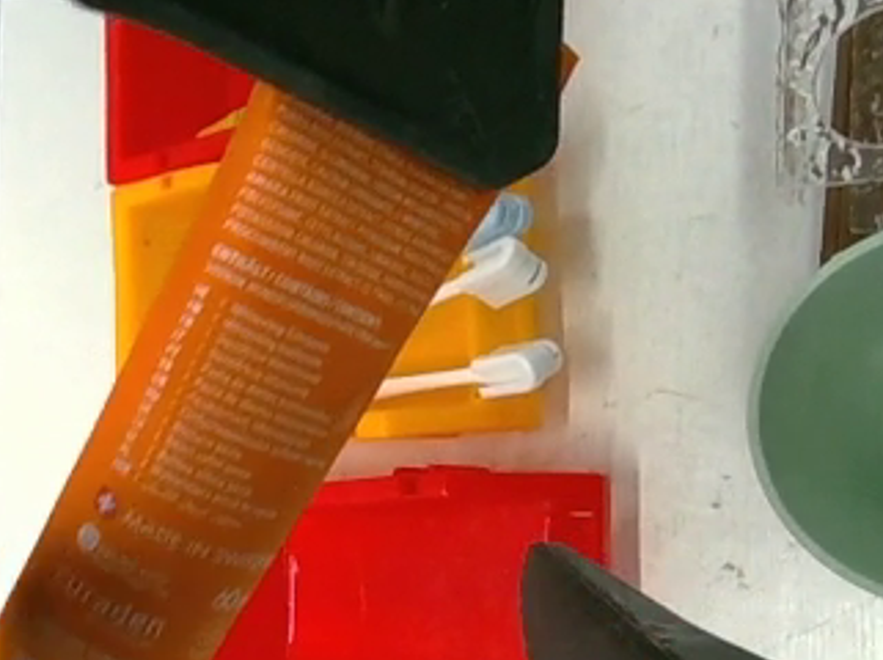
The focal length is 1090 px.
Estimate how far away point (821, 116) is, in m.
0.292
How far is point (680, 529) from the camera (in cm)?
41.8
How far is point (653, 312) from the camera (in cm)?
42.4
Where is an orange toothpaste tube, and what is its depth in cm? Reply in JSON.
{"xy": [325, 240], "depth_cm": 13.4}
